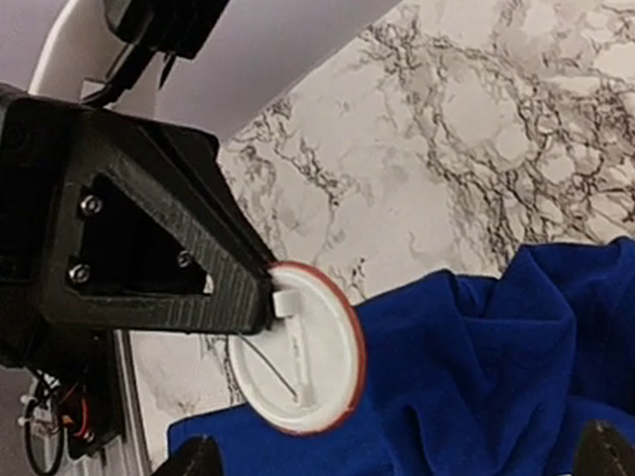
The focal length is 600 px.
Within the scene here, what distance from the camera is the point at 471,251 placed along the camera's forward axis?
367mm

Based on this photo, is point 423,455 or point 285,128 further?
point 285,128

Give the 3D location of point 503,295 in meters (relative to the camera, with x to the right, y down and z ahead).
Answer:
(0.073, 0.024, 0.231)

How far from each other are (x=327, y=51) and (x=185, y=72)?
16.3 cm

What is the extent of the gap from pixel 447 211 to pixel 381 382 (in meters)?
0.238

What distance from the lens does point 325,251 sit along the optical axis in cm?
44.4

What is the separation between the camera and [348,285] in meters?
0.413

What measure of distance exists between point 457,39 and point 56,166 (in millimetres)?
400

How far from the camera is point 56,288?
0.174 metres

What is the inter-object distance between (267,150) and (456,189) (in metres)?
0.216

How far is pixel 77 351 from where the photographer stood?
20.05 inches

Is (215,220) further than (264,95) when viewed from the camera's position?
No

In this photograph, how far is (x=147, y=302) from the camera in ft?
0.537

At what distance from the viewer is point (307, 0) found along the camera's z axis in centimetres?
62.0

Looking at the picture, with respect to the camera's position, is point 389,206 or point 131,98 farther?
point 389,206

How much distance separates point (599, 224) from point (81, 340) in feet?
1.414

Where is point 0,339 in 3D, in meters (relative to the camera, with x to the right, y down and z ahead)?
(-0.257, 0.087, 0.441)

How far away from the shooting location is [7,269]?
0.590ft

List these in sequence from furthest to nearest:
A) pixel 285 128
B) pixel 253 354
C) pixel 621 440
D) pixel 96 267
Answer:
1. pixel 285 128
2. pixel 96 267
3. pixel 253 354
4. pixel 621 440

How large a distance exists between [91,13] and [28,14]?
0.443 meters

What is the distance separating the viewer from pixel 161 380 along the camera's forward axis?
474mm

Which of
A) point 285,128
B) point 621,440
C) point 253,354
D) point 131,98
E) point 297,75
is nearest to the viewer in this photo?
point 621,440

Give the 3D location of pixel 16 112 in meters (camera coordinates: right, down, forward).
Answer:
(-0.087, -0.033, 0.156)
